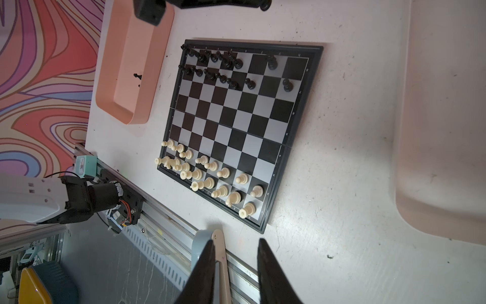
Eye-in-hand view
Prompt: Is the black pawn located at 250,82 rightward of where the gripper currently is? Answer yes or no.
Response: Yes.

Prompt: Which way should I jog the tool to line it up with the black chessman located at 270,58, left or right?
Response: right

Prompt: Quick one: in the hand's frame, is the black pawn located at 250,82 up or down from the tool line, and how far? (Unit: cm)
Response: up 5.9

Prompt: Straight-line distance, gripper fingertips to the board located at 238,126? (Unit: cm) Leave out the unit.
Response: 19.7

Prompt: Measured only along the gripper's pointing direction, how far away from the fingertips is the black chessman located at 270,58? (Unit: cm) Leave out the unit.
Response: 20.0

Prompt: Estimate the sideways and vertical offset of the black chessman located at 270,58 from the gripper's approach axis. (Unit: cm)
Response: right 5.3, then up 8.9

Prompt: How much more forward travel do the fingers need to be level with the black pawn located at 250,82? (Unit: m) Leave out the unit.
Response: 0.203

